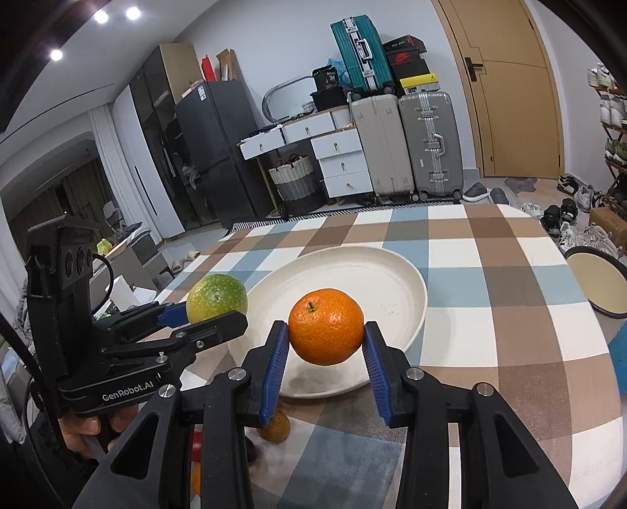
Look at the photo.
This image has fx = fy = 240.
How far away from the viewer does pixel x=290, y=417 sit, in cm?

18.0 cm.

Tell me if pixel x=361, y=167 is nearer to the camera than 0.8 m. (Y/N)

N.

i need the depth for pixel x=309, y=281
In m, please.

0.331 m.

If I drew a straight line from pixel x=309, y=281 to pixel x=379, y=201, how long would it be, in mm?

1771 mm.

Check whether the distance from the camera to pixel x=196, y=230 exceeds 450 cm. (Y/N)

N.

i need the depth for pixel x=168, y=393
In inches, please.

2.4 in.

